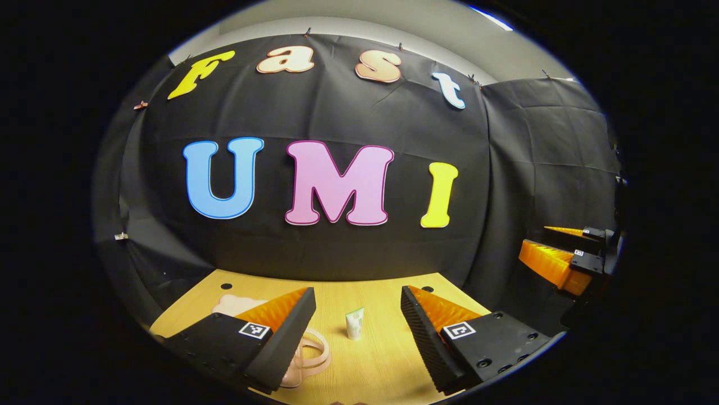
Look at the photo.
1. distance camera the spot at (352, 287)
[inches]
Approximately 26 inches.
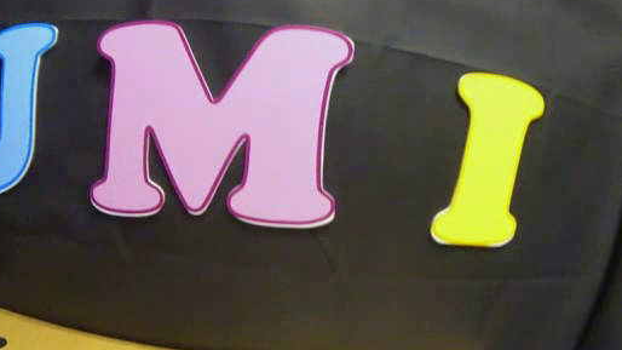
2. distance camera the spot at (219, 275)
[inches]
Approximately 23 inches.
